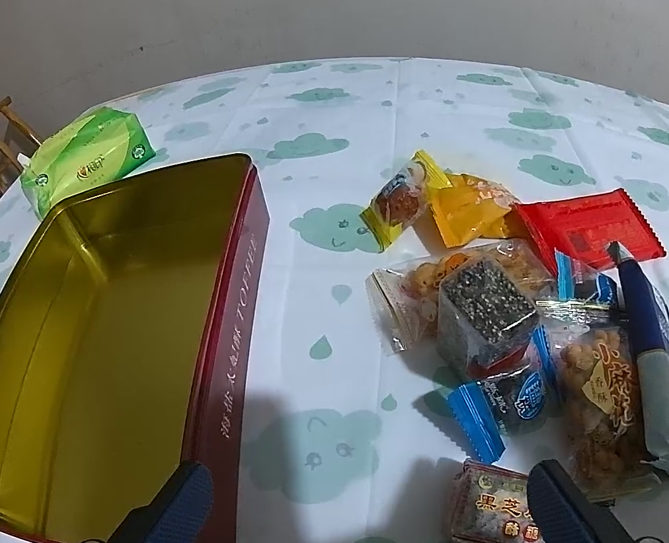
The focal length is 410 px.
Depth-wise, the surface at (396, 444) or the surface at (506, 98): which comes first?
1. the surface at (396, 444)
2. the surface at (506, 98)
1

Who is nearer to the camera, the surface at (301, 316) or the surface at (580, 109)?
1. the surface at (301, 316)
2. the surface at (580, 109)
1

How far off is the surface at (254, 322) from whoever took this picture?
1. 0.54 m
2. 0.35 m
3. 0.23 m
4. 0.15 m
3

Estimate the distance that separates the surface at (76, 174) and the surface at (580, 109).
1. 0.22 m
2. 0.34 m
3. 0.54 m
3

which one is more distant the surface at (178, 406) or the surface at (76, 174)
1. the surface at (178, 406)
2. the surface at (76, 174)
2

